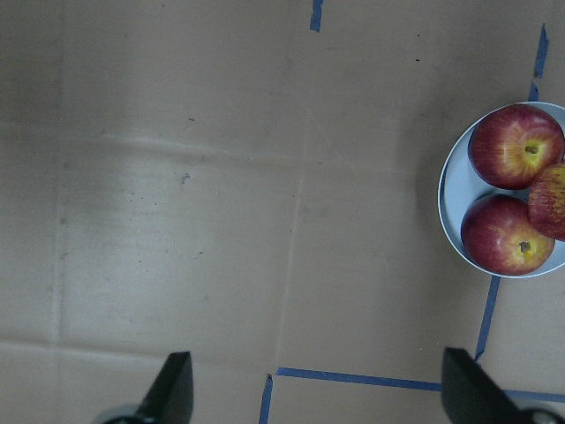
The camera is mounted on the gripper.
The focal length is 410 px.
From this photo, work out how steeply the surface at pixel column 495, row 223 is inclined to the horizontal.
48°
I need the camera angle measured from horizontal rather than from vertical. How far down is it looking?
81°
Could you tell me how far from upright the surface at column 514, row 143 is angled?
82°
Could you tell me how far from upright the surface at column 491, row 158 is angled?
31°
